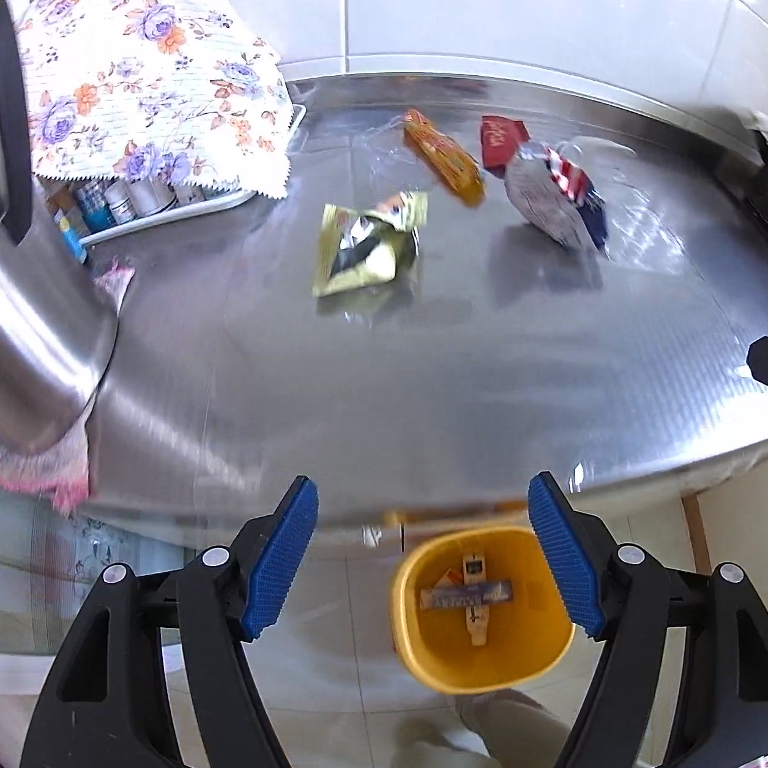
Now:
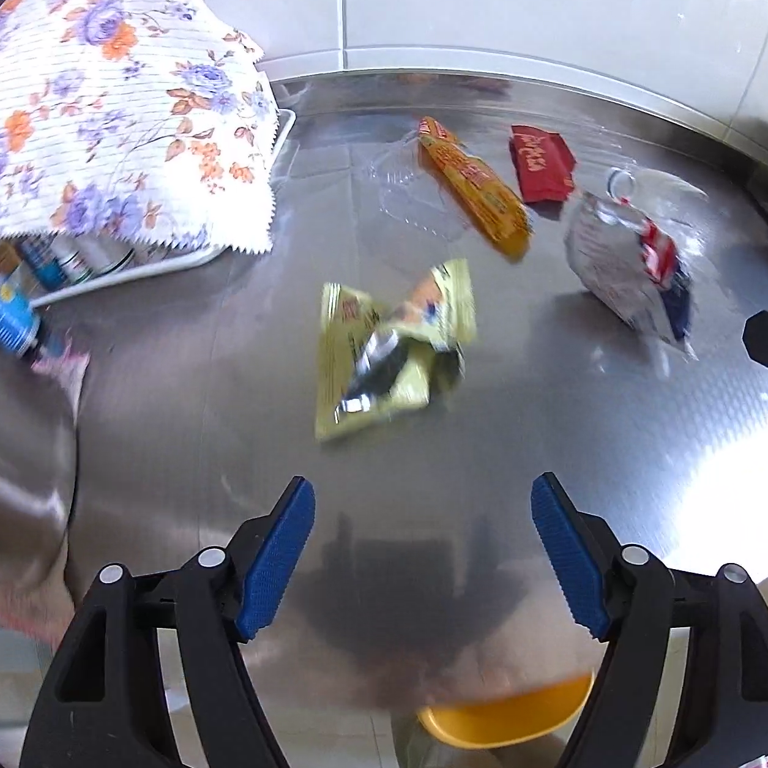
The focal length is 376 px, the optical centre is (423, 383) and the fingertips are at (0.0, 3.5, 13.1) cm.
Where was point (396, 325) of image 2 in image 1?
[370, 212]
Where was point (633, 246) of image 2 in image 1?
[543, 170]
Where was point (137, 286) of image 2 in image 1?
[176, 225]
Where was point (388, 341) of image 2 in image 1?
[366, 228]
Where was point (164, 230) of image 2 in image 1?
[208, 176]
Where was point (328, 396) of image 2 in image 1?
[322, 274]
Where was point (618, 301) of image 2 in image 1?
[548, 223]
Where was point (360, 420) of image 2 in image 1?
[345, 282]
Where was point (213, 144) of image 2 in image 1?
[245, 121]
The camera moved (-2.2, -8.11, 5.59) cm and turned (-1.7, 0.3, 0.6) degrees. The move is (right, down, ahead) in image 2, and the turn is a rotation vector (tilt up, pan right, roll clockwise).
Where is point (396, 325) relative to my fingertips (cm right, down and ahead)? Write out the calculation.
Same point in image 1: (370, 212)
Lens distortion: too large to triangulate
Depth by eye ~ 14.0 cm
Right of the camera = (x - centre x) * depth / focal length = (396 - 423) * 14.0 / 376 = -1.0 cm
Down from the camera = (y - centre y) * depth / focal length = (325 - 383) * 14.0 / 376 = -2.2 cm
Offset = (right, down, depth) - fingertips = (-1.0, -2.2, 14.0) - (0.0, 3.5, 13.1) = (-1.0, -5.7, 0.9) cm
Between the fingers? no
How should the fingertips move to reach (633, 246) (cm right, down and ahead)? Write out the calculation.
Same point in image 1: (543, 170)
Lens distortion: too large to triangulate
Depth by eye ~ 14.9 cm
Right of the camera ~ 9.9 cm
Down from the camera ~ -6.5 cm
Offset = (right, down, depth) - fingertips = (9.9, -6.5, 14.9) - (0.0, 3.5, 13.1) = (9.9, -10.0, 1.8) cm
Between the fingers? no
